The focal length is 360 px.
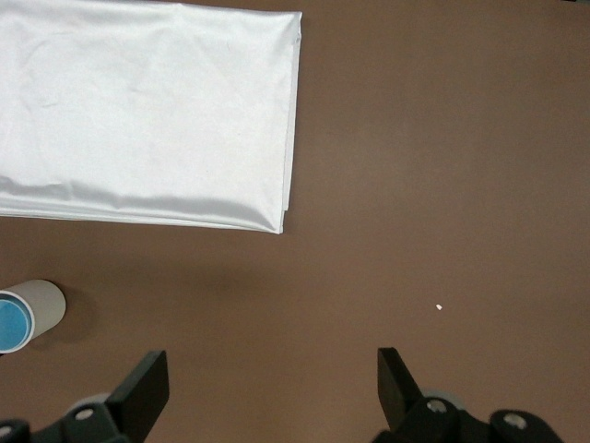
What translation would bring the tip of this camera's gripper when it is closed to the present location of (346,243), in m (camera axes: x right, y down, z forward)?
(0.093, -0.026, 0.436)

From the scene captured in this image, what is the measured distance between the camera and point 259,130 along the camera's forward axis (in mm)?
578

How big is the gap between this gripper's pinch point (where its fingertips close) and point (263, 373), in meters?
0.497

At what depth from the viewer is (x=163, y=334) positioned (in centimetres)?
60.8

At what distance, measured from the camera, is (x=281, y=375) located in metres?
0.617

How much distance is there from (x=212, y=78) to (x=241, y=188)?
182 mm

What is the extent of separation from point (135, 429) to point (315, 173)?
50.2 centimetres

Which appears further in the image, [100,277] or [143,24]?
[100,277]

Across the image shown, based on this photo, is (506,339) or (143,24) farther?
(506,339)

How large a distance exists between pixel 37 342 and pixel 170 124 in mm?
439

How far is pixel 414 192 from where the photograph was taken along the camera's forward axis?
59.4 cm

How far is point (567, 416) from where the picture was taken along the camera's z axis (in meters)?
0.629

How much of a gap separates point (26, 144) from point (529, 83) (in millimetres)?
829

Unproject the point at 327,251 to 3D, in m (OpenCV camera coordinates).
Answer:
(0.051, 0.048, 0.600)

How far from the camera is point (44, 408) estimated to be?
61.7 centimetres

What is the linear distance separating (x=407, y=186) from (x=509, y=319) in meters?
0.294

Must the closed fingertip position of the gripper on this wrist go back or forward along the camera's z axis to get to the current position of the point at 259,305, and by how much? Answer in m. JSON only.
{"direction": "forward", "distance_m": 0.442}

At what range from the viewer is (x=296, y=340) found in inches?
24.09

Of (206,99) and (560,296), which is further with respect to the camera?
(560,296)

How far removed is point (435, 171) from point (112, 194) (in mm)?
535

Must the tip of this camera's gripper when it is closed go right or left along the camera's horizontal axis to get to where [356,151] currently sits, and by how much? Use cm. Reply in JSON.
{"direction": "right", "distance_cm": 10.8}

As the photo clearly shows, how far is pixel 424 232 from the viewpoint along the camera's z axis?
1.968 ft

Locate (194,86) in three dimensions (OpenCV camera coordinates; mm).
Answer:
(-164, -220, 572)

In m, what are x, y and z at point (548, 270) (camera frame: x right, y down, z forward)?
(0.433, 0.082, 0.608)

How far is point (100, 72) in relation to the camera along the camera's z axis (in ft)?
1.866
